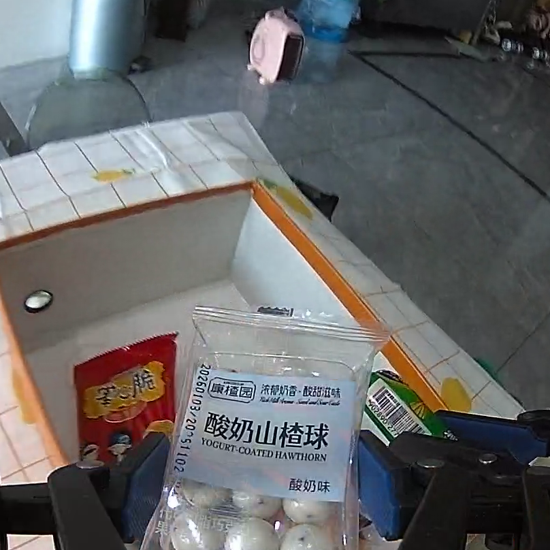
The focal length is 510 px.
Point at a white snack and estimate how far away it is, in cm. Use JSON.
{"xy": [253, 541], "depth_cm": 13.2}
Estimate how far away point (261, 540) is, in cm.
13.2
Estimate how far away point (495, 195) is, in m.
1.665
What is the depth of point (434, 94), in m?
2.143
